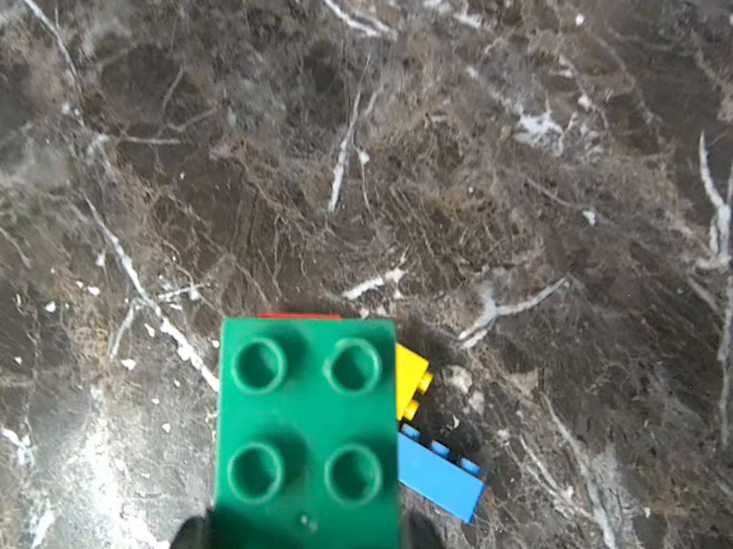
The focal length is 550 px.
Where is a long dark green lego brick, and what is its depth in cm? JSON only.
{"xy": [306, 508], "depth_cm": 9.0}
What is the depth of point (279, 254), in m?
0.353
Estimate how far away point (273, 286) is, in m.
0.346
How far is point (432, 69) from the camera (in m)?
0.380
